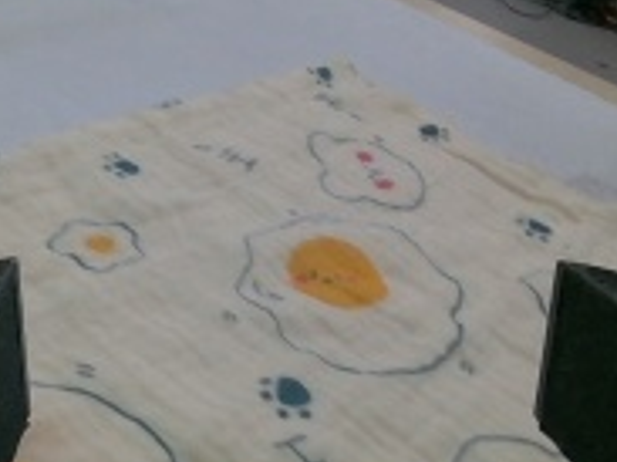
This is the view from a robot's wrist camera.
Check the photo: how much farther is the point at (x=413, y=119) than the point at (x=52, y=156) (cm)? 11.4 centimetres.
Find the distance between the point at (x=305, y=48) and the camera. Use cm. 42.5 centimetres.
How far off is the point at (x=483, y=35) from whoever took this picture (cm)? 53.9 centimetres.
please estimate depth for the point at (x=48, y=62)
Use cm. 33.0 centimetres.
Estimate the distance from the camera to the point at (x=591, y=227). Use cm. 34.2 centimetres.
How far away from the viewer does the point at (x=574, y=376) sit (cm)? 9.9 centimetres.
Quick check: how far is the point at (x=52, y=156) from the point at (x=305, y=48) (cm)? 19.7 centimetres.
